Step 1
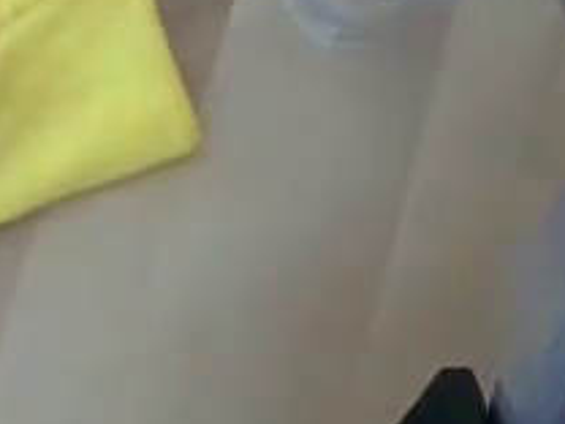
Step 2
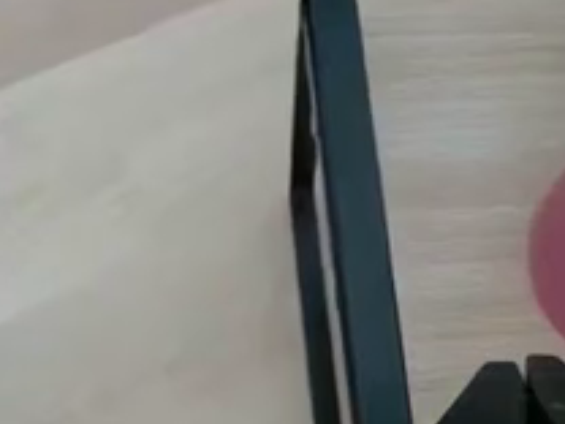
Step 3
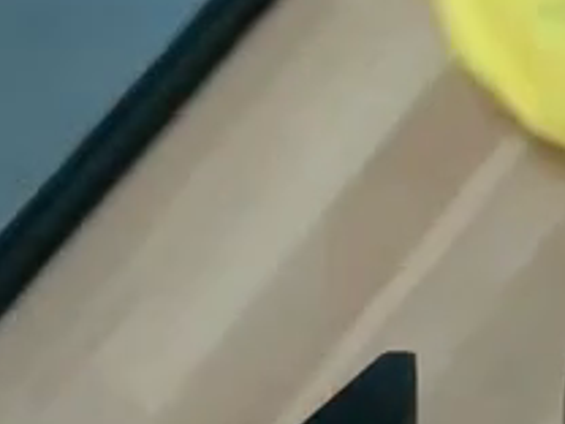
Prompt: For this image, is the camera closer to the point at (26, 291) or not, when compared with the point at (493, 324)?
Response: nope

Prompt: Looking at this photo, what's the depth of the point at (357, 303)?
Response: 40.5 centimeters

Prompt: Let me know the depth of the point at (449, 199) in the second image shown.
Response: 23.4 centimeters

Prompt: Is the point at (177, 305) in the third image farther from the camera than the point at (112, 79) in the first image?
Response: yep

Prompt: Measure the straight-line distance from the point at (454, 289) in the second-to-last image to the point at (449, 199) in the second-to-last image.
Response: 2.5 centimeters

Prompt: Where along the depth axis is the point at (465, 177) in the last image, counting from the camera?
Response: 41.1 centimeters

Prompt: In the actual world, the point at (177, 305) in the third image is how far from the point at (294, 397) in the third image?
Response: 7.5 centimeters

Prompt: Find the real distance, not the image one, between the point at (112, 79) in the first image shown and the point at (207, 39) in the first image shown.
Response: 4.9 centimeters

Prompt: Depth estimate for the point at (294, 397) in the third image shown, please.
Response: 39.8 centimeters

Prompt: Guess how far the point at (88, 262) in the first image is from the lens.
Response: 36.8 centimeters

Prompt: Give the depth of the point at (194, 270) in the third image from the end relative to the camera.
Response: 37.1 centimeters

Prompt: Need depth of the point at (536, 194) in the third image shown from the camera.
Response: 39.8 centimeters

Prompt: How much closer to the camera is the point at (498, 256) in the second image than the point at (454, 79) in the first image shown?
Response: 16.0 centimeters

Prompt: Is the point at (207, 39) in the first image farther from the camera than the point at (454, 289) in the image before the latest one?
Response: yep

